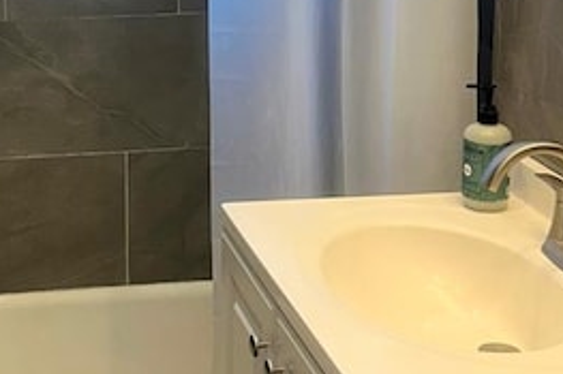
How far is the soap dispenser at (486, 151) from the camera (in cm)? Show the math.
Endpoints: (491, 82), (482, 210)
Actual size: about 19.3 cm
Size in the image = sqrt((491 - 482)^2 + (210 - 82)^2) = 128 px
Focal length: about 1240 px
Depth = focal length * actual size / size in the image = 1240 * 19.3 / 128 = 187.0 cm
